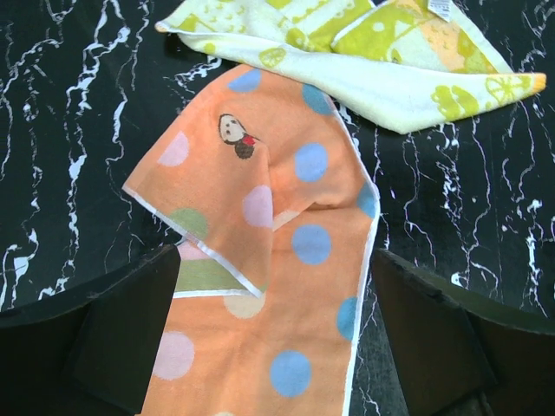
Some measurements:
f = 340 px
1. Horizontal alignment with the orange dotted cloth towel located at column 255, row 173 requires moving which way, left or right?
left
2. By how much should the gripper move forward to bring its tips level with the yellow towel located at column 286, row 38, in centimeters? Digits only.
32.6
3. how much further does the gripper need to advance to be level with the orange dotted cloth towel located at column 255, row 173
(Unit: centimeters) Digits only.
16.8
